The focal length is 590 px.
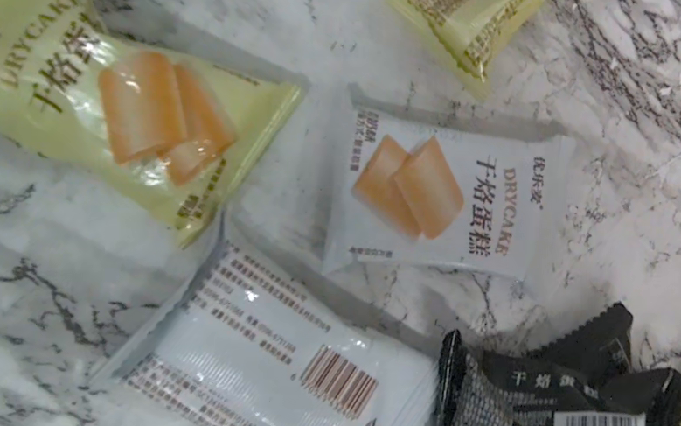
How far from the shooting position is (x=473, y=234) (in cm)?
18.2

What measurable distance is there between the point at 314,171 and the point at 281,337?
0.049 m

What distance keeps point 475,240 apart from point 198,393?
0.284 ft

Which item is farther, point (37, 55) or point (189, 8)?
point (189, 8)

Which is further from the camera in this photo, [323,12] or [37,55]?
[323,12]

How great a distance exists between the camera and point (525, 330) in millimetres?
197

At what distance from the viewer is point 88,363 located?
188mm

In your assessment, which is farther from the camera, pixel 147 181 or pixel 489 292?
pixel 489 292

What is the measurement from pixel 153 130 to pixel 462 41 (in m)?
0.087

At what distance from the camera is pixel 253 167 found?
0.193 m

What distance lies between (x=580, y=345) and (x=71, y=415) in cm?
15.0

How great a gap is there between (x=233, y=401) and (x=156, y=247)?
48 mm

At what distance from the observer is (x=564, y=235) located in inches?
7.82

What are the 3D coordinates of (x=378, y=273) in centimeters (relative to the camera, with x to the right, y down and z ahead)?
(1.4, 1.8, 19.5)

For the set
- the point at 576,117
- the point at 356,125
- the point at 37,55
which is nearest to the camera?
the point at 37,55

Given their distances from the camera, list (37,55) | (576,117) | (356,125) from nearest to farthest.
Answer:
(37,55), (356,125), (576,117)

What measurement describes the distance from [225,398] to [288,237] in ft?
0.151

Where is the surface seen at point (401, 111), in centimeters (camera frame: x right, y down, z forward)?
(2.2, -3.2, 19.7)

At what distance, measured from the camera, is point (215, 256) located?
178 millimetres

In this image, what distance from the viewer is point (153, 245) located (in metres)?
0.191

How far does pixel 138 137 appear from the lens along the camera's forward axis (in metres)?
0.166

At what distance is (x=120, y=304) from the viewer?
0.621ft

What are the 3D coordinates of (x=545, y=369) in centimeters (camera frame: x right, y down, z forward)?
(6.5, 4.7, 17.8)
